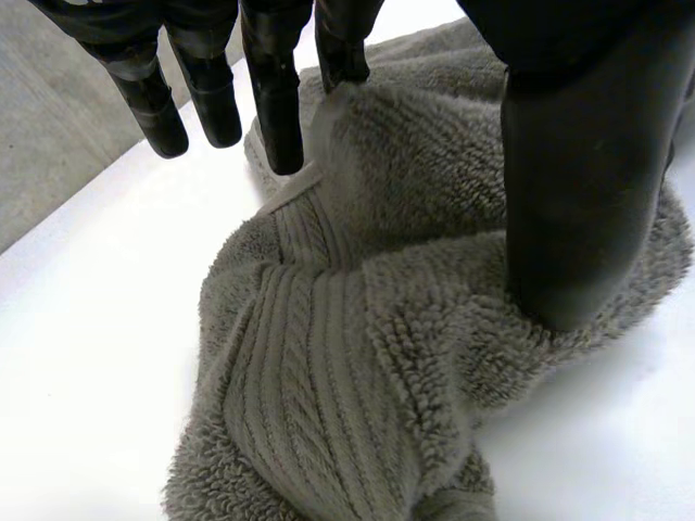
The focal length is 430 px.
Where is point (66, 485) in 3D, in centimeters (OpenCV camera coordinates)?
(-15.4, 12.2, 23.1)

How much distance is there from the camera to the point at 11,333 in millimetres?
376

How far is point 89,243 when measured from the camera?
44.4 centimetres

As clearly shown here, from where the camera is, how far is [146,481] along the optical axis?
21.4 centimetres

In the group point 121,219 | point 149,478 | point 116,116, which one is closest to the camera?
point 149,478

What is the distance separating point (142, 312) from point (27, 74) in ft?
1.43

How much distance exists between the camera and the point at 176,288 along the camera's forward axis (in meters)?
0.31

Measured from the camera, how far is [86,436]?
25.0 centimetres

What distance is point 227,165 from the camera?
1.382 ft

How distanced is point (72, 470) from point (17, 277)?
32.4 cm

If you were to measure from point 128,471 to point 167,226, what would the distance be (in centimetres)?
22.4

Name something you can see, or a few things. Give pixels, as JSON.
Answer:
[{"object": "bunched towel", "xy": [358, 357]}]

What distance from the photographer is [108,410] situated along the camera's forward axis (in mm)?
256

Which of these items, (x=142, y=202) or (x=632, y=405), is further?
(x=142, y=202)

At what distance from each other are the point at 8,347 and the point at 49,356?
0.236ft

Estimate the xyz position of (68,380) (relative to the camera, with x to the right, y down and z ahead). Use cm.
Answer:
(-19.4, 8.1, 29.3)

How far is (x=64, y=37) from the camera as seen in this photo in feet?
1.82

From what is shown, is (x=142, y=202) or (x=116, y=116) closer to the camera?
(x=142, y=202)
